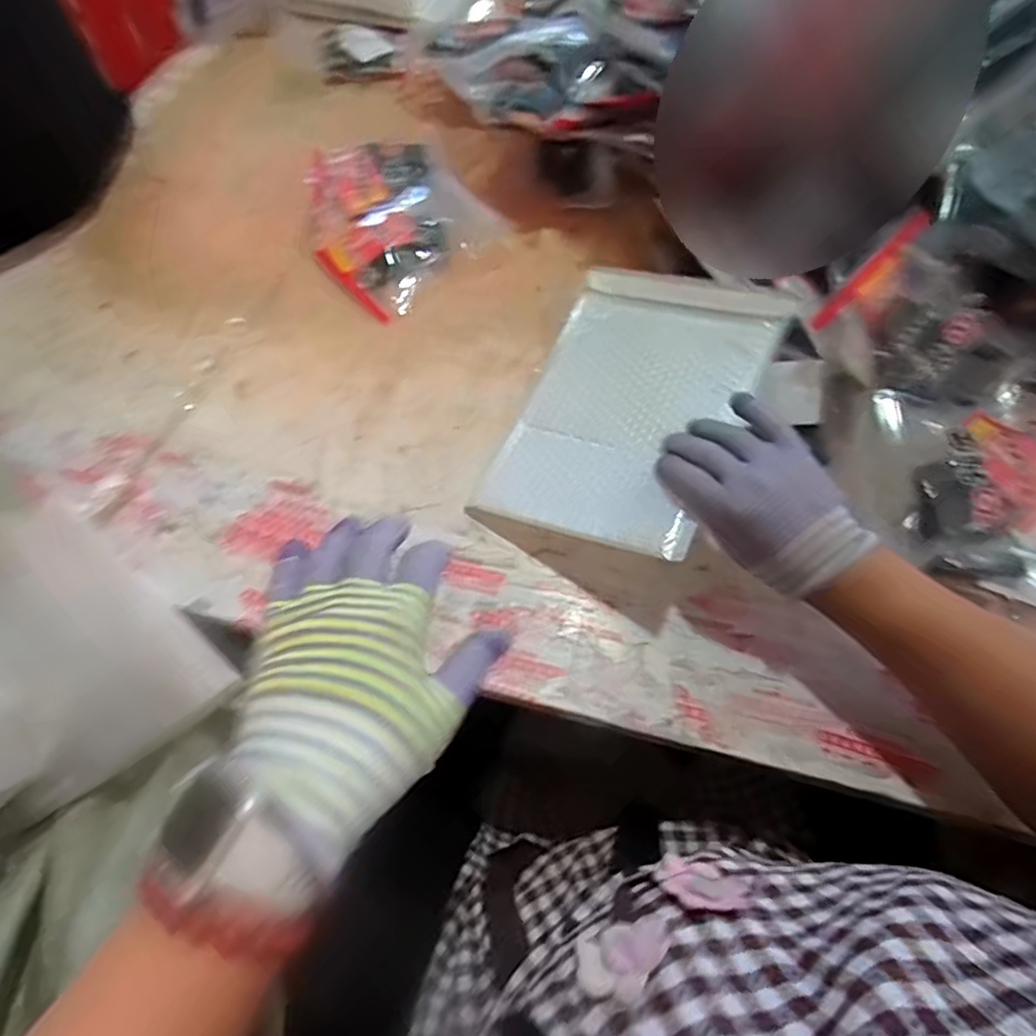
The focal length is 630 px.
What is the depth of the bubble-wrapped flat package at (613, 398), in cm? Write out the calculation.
Opposite edges: (691, 279), (574, 537)
True size ~ 24.2 cm
Size in the image = sqrt((691 - 574)**2 + (537 - 279)**2) = 283 px
Distance = focal length * true size / size in the image = 630 * 24.2 / 283 = 53.9 cm
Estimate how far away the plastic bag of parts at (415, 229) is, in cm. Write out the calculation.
Opposite edges: (317, 153), (435, 272)
True size ~ 18.9 cm
Size in the image = sqrt((435 - 317)**2 + (272 - 153)**2) = 168 px
Distance = focal length * true size / size in the image = 630 * 18.9 / 168 = 70.9 cm
